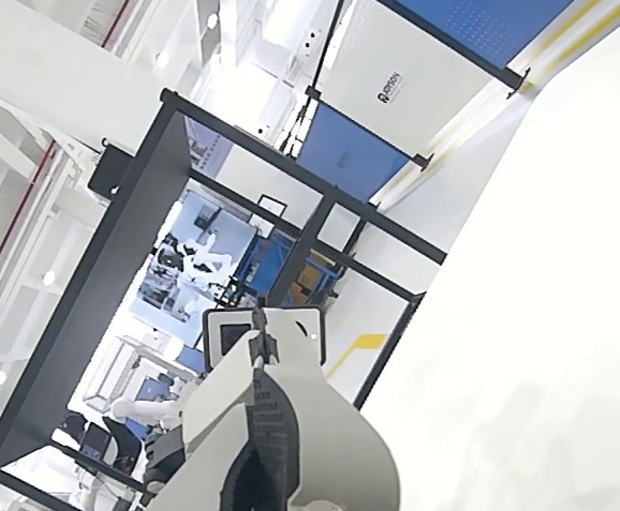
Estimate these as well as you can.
<question>Answer this for the image: pixel x=121, y=129 closer to the camera than pixel x=389, y=77?</question>
<answer>No.</answer>
<question>Can you tell if pixel x=53, y=274 is more than 7 m away from the camera?</question>
<answer>No.</answer>
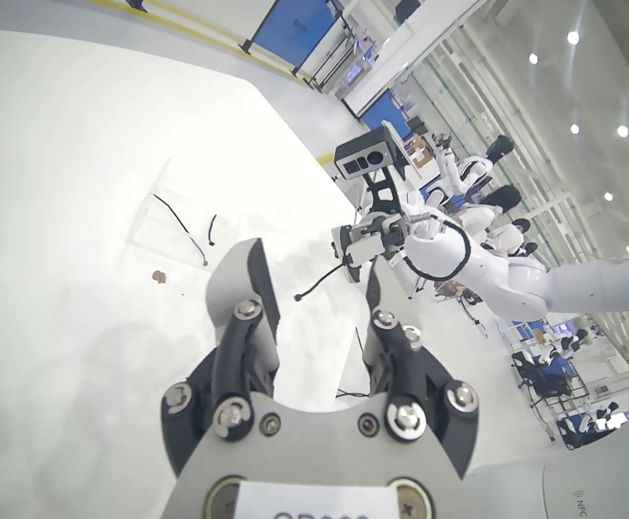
<question>Answer this for the image: pixel x=295, y=95 closer to the camera than pixel x=498, y=419?</question>
<answer>No.</answer>
<question>Can you tell if pixel x=456, y=485 is more than 0.1 m away from the camera?</question>
<answer>No.</answer>
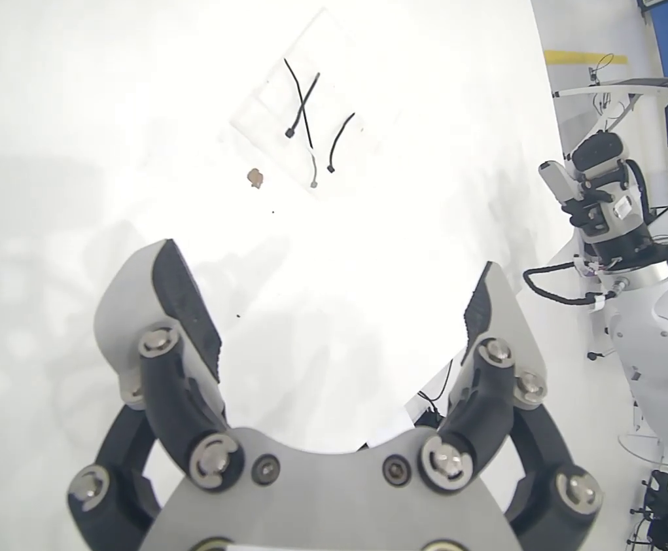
<question>Answer this for the image: pixel x=655, y=71 closer to the camera than pixel x=536, y=81?</question>
<answer>No.</answer>
<question>Can you tell if pixel x=627, y=220 is more than 0.5 m away from the camera?</question>
<answer>No.</answer>
